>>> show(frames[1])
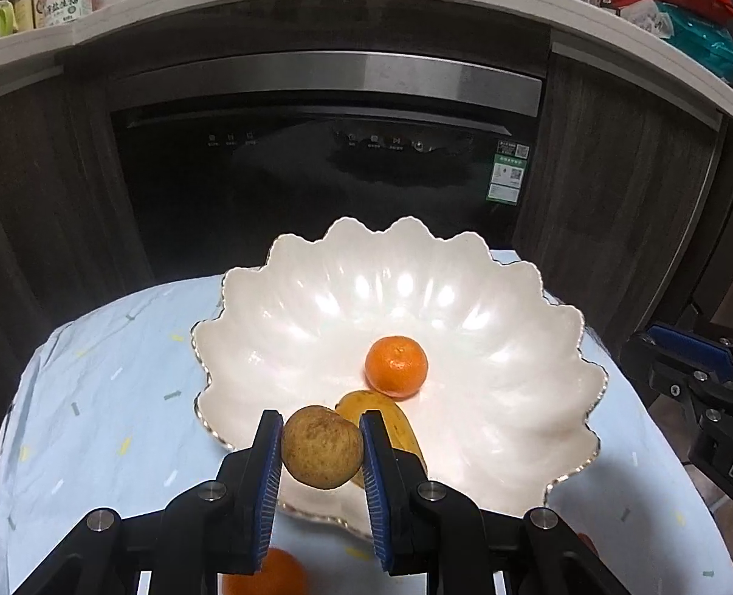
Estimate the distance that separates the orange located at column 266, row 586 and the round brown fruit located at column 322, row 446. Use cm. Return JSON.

{"value_cm": 11.1}

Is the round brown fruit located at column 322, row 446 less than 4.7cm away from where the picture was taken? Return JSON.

{"value": false}

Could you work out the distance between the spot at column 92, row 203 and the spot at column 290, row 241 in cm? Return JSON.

{"value_cm": 40.8}

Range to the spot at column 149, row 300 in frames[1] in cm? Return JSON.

{"value_cm": 33.7}

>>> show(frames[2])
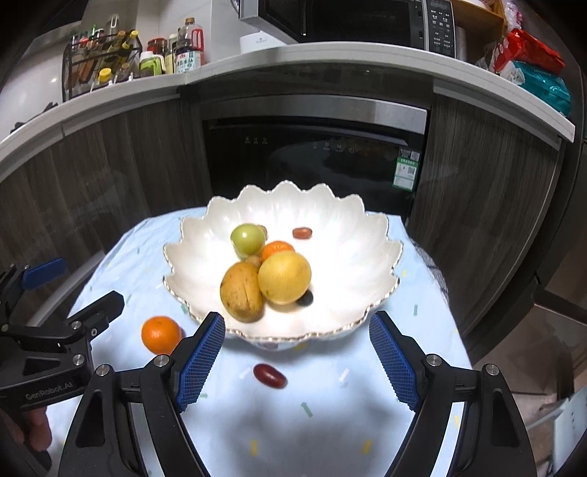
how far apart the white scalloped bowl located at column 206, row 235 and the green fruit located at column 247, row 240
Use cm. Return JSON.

{"value_cm": 7.1}

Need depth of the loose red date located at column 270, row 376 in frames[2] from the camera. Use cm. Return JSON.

{"value_cm": 18.4}

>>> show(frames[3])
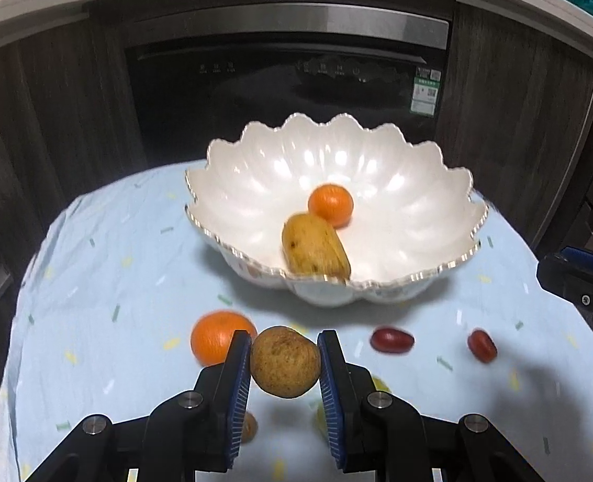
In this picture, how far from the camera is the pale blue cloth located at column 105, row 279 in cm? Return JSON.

{"value_cm": 27.0}

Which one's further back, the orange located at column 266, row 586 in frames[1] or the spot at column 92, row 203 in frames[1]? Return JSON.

{"value": "spot at column 92, row 203 in frames[1]"}

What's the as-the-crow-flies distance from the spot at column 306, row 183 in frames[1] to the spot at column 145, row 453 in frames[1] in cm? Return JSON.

{"value_cm": 38.4}

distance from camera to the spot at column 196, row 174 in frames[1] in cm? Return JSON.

{"value_cm": 47.9}

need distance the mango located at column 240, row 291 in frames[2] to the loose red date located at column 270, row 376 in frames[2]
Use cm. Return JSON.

{"value_cm": 9.2}

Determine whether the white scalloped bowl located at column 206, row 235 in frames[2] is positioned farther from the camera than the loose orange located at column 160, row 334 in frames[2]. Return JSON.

{"value": true}

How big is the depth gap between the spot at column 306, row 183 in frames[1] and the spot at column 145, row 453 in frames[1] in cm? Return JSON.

{"value_cm": 26.9}

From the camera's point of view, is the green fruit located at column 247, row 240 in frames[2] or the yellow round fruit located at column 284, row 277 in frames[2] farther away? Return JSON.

{"value": "green fruit"}

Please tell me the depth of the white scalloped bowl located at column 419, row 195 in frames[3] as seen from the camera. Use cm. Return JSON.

{"value_cm": 34.8}

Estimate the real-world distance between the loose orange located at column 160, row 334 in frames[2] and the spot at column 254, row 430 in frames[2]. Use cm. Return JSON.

{"value_cm": 13.0}

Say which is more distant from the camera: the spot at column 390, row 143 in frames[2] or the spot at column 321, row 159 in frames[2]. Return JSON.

{"value": "spot at column 321, row 159 in frames[2]"}

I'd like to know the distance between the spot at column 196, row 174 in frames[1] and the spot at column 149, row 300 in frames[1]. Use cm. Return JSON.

{"value_cm": 23.2}

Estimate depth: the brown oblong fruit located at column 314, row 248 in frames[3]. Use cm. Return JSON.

{"value_cm": 25.6}

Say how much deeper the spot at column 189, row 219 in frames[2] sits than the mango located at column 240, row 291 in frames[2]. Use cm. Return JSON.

{"value_cm": 6.4}

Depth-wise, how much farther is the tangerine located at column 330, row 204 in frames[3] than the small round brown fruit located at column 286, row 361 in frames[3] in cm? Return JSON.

{"value_cm": 20.8}

